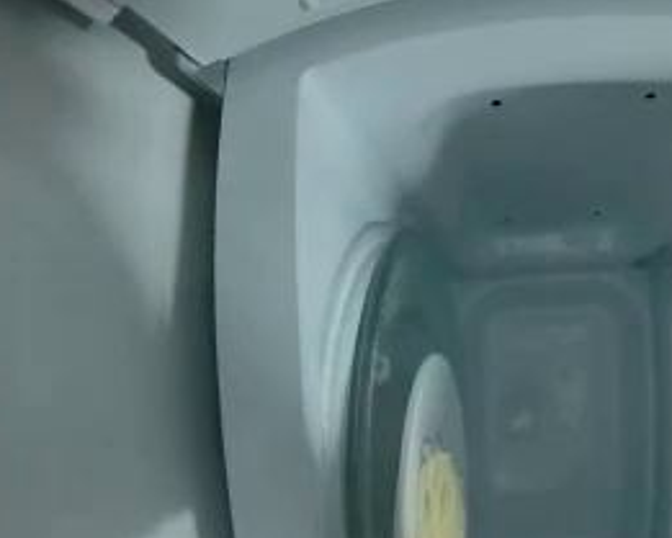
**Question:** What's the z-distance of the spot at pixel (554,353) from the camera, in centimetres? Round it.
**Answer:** About 28 cm

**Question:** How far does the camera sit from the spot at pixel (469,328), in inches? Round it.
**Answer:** About 12 in

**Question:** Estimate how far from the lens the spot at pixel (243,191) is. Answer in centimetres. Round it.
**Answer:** About 12 cm

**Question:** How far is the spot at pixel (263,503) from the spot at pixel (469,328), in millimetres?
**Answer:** About 258 mm

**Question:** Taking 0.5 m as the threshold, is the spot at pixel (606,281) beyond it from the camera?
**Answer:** Nope

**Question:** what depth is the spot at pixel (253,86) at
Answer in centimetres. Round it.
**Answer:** About 13 cm

